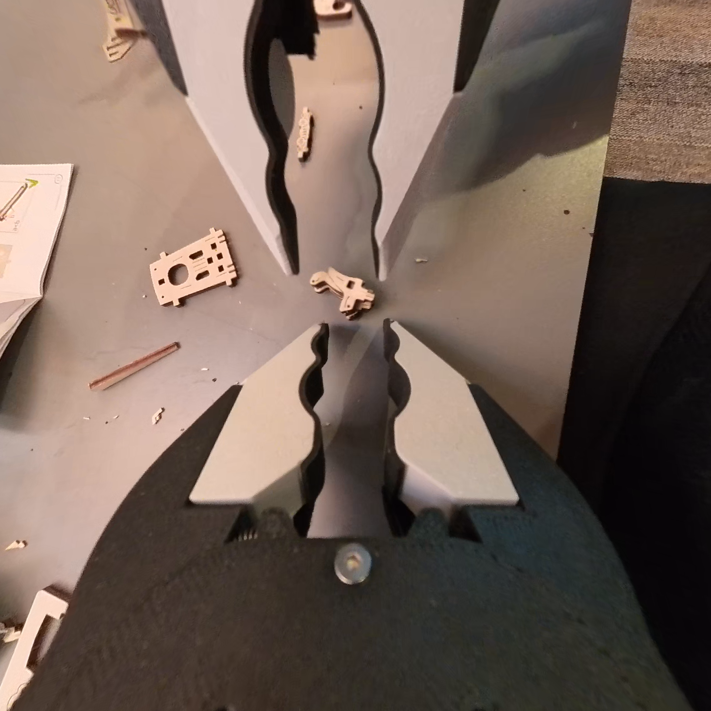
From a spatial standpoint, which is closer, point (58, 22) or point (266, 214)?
point (266, 214)

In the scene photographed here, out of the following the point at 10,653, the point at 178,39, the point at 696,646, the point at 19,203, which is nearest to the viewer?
the point at 178,39

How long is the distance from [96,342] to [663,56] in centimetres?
148.0

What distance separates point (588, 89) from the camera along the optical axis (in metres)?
0.156

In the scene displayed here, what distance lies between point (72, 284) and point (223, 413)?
0.180 m

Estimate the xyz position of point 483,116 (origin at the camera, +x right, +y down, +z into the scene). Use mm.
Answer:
(70, -130, 163)

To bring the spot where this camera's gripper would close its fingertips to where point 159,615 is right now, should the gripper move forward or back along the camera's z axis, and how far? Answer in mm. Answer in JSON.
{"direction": "back", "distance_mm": 108}

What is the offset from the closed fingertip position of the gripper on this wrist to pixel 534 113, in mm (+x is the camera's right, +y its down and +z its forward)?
(95, -113, 7)

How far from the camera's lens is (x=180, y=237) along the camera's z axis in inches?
7.01

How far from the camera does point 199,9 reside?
2.85 inches

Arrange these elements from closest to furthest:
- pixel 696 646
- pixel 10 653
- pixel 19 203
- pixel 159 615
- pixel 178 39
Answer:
pixel 159 615 → pixel 178 39 → pixel 696 646 → pixel 10 653 → pixel 19 203

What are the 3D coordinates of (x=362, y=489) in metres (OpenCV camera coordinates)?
(0.003, 0.065, 0.146)

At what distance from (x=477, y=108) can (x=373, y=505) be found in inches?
8.55

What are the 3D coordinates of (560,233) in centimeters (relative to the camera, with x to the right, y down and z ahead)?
(10.2, -6.1, 14.9)

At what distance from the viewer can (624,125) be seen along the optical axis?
830mm

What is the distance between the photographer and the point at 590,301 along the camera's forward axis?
0.476ft

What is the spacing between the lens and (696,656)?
0.101m

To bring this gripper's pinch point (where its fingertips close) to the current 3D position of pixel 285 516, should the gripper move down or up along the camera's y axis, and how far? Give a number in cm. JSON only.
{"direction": "down", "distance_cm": 4.7}

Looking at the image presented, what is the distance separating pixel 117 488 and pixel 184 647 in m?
0.164

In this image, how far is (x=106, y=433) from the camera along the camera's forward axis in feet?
0.548

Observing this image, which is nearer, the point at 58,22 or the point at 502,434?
the point at 502,434

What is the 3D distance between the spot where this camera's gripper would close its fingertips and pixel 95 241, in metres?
0.174

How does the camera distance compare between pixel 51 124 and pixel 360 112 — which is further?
pixel 51 124

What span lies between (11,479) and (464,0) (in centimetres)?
28.7

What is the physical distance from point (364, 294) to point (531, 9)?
19.1 cm

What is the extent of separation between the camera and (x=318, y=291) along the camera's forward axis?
156mm

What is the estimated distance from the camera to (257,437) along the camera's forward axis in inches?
3.00
